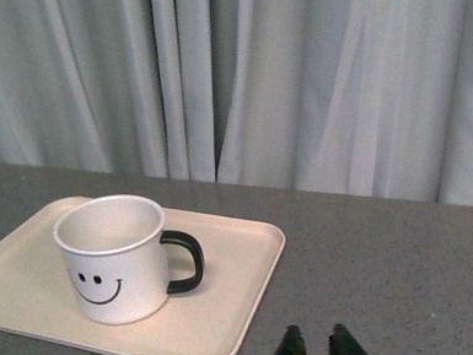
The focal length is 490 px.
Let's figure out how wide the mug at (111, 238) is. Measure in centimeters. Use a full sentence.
A grasp on the mug at (111, 238) requires a jaw opening of about 10.3 centimeters.
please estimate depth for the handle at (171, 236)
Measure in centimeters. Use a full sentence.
The range from the camera to the handle at (171, 236) is 42.9 centimeters.
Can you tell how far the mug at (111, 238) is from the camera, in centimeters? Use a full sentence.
The mug at (111, 238) appears at a camera distance of 46.5 centimeters.
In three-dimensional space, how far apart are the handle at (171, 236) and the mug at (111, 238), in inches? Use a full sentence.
The handle at (171, 236) and the mug at (111, 238) are 2.9 inches apart.
